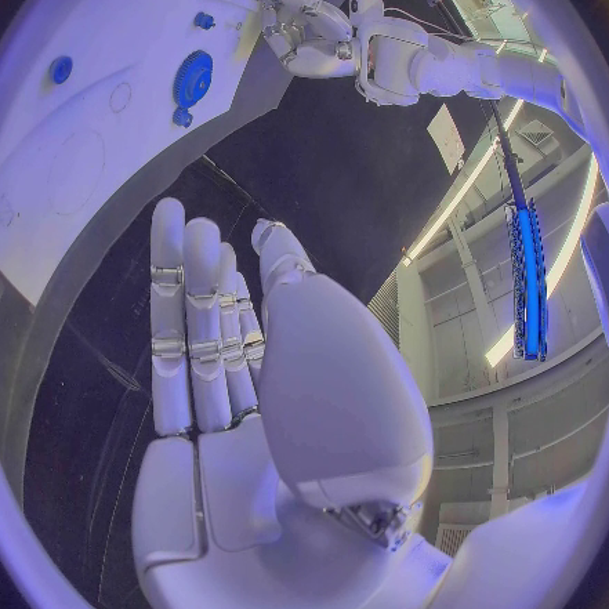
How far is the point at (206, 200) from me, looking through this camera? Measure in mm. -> approximately 720 millimetres
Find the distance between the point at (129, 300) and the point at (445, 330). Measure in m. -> approximately 3.324 metres
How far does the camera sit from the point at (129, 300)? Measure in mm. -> approximately 491 millimetres
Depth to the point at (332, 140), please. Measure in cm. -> approximately 79.4 centimetres
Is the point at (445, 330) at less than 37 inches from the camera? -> no
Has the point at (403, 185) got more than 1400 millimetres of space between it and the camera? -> no
